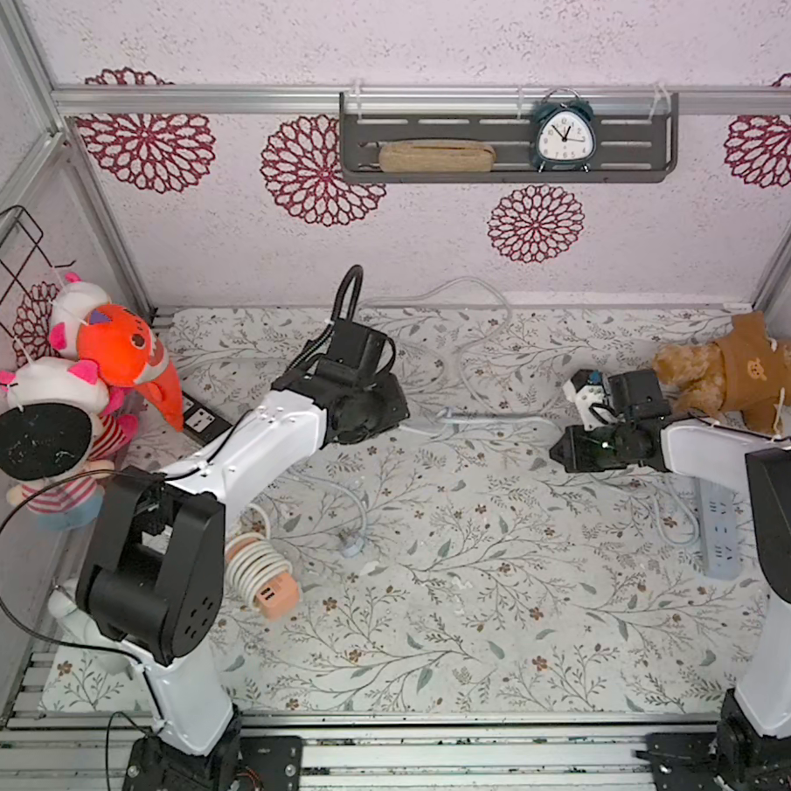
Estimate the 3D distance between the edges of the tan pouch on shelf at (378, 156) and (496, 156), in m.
0.164
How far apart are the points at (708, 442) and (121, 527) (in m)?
0.549
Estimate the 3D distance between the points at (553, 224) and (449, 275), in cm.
21.5
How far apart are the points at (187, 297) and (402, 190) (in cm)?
48.9
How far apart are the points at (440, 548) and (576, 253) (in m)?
0.601
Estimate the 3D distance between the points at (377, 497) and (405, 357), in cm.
28.3
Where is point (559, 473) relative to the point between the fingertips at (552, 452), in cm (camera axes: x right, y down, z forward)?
1.3, 3.4, 1.0
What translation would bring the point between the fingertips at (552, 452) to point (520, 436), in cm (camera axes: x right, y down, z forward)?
-4.3, -1.9, 5.1
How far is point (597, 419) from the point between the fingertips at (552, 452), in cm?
11.3
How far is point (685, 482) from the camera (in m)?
1.002
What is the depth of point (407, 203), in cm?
111.3
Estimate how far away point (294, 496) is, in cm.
99.2
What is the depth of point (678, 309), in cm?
125.0
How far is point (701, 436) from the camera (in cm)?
68.1
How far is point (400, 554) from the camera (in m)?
0.930
